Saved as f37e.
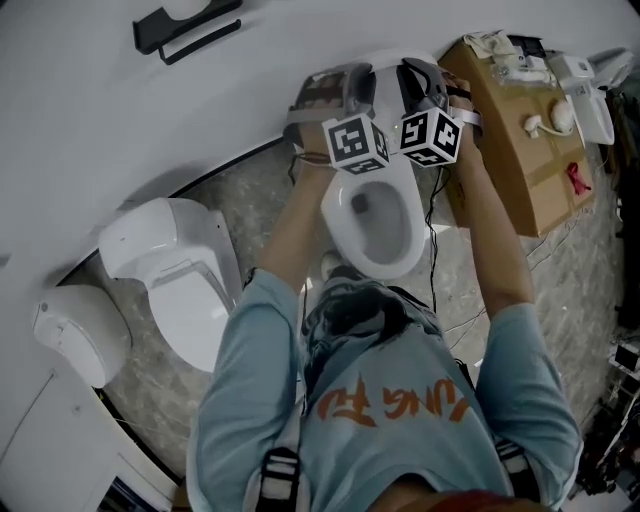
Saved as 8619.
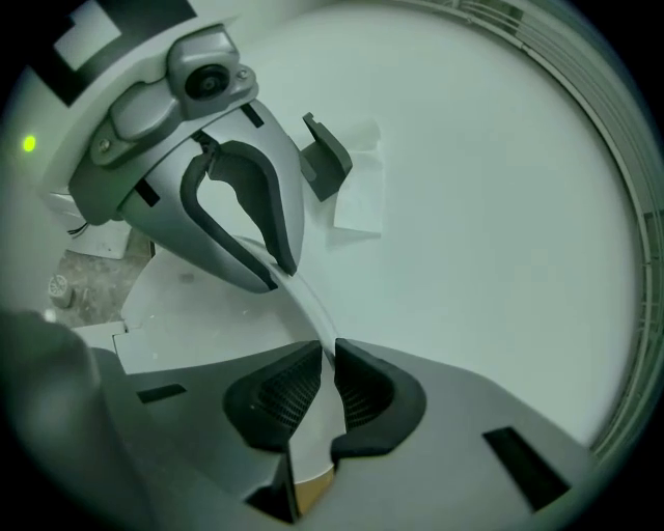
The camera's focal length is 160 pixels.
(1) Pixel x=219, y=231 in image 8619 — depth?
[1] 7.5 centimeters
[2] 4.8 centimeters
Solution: 1
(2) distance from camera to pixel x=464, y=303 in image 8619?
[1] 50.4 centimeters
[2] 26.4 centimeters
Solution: 2
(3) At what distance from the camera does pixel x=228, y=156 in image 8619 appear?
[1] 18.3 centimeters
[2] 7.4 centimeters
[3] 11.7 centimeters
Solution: 2
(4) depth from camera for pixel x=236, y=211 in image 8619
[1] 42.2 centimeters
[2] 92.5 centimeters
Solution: 1
